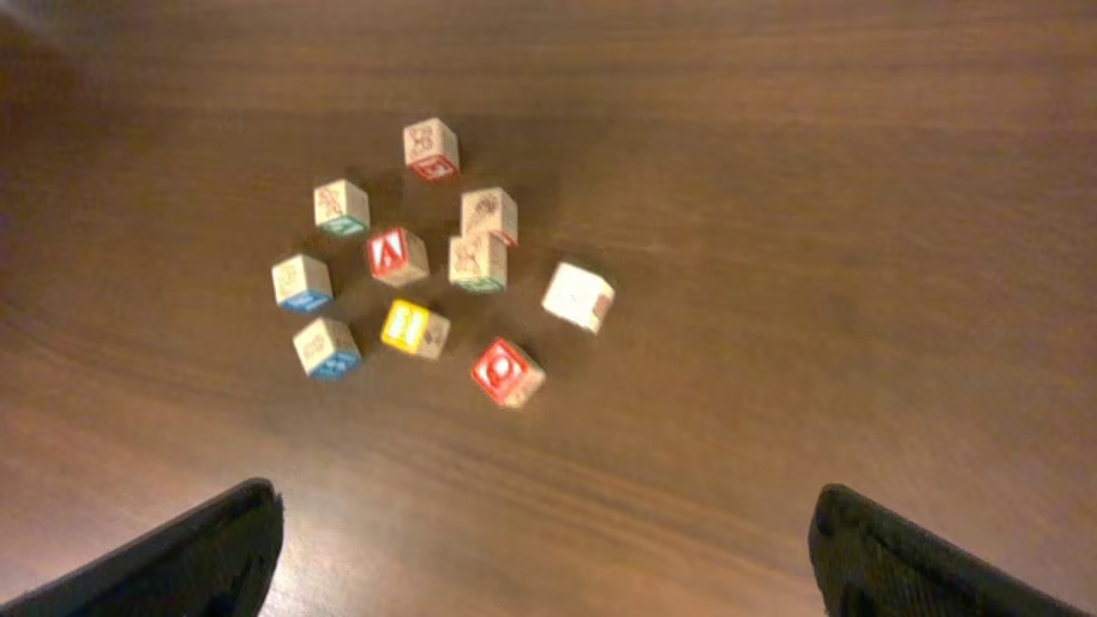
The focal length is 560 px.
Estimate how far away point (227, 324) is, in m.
0.47
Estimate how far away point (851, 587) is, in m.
0.08
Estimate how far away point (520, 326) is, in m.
0.38
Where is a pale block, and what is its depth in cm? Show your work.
Pixel: (302, 281)
Endpoints: (297, 256), (307, 312)
Apparent span = √((307 - 297)² + (312 - 256)²) = 57 px
Physical span ≈ 4.4 cm
Depth = focal length × physical span / apparent span = 560 × 4.4 / 57 = 43.2 cm
